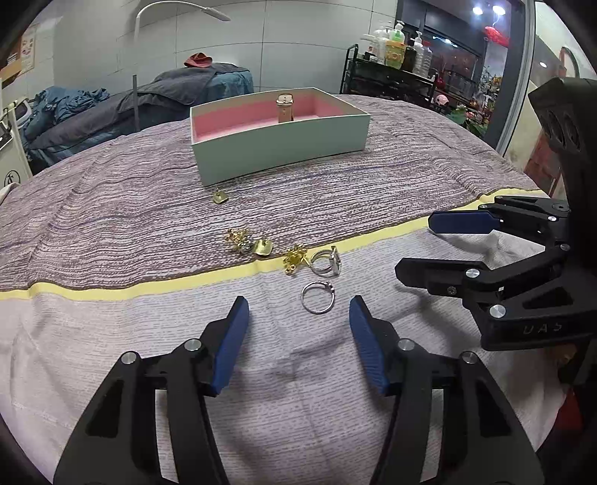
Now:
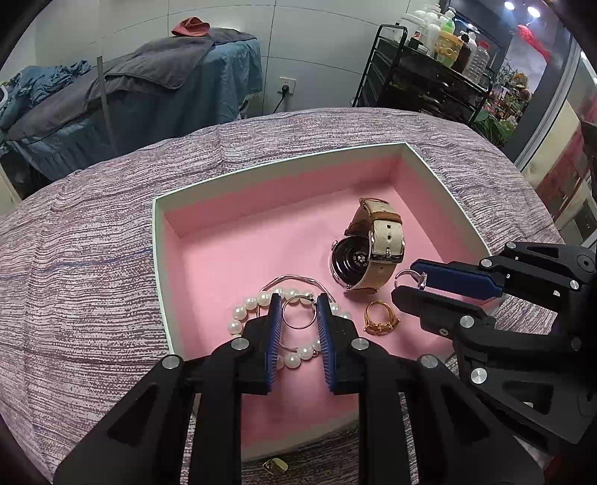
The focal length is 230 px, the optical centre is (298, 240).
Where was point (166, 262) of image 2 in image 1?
[193, 123]
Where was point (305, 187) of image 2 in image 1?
[260, 110]
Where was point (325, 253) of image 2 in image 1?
hidden
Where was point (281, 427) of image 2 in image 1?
[231, 179]
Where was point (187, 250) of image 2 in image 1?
[201, 137]
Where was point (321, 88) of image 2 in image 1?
hidden
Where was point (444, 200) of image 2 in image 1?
[331, 100]
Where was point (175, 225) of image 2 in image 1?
[197, 124]
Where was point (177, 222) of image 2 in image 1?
[198, 122]
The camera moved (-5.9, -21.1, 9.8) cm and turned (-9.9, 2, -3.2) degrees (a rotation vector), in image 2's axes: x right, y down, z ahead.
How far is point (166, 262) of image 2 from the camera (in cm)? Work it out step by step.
Same point in image 1: (193, 123)
Lens distortion: too large to triangulate
Estimated depth ≈ 11.3 cm
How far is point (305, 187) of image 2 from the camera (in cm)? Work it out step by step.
Same point in image 1: (260, 110)
Lens distortion: too large to triangulate
Estimated depth ≈ 16.7 cm
